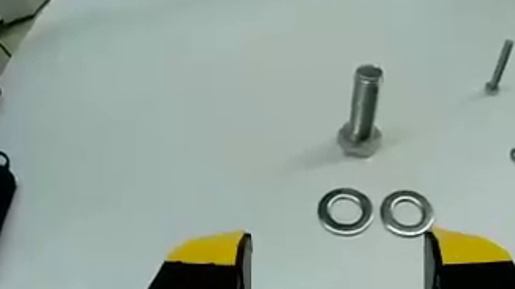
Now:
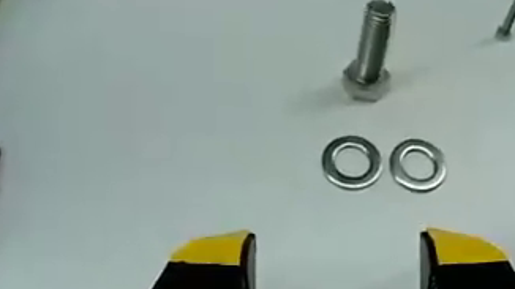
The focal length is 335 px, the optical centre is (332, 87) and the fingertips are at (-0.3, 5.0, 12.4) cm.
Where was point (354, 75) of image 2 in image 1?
[347, 133]
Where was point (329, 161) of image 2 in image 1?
[324, 211]
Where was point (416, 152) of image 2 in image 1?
[405, 202]
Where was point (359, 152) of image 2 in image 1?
[352, 202]
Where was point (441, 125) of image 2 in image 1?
[430, 176]
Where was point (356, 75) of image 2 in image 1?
[349, 133]
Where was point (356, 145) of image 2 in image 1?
[349, 197]
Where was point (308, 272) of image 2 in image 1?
out of view
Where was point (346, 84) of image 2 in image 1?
[340, 142]
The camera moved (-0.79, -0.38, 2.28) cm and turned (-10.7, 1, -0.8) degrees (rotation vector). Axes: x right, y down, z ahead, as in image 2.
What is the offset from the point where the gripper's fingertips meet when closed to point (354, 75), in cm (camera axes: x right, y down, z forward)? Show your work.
Match in image 1: (347, 133)
Lens distortion: small
With the camera's turn undone = (347, 133) rotated by (10.7, -1, 0.8) degrees = (341, 70)
Disparity in x = 341 - 354 = -13 px
Pixels from centre = 341 - 332 = 9 px
Depth = (focal length * move right - pixels from centre * move ahead) / disparity = (335 * (-0.79) - 9 * 2.28) / (-13) = (-264.65 - 20.52) / (-13) = -285.17 / (-13) = 21.9 cm
Right of the camera = (x - centre x) * depth / focal length = (354 - 332) * 21.9 / 335 = 1.4 cm
Down from the camera = (y - centre y) * depth / focal length = (75 - 87) * 21.9 / 335 = -0.8 cm
Offset = (right, down, depth) - fingertips = (1.4, -0.8, 21.9) - (-0.3, 5.0, 12.4) = (1.7, -5.8, 9.5) cm
Between the fingers? no
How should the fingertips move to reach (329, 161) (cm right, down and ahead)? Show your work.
Match in image 1: (324, 211)
Lens distortion: too large to triangulate
Depth ~ 19.7 cm
Right of the camera ~ -0.2 cm
Down from the camera ~ 4.5 cm
Offset = (right, down, depth) - fingertips = (-0.2, 4.5, 19.7) - (-0.3, 5.0, 12.4) = (0.1, -0.5, 7.3) cm
Between the fingers? no
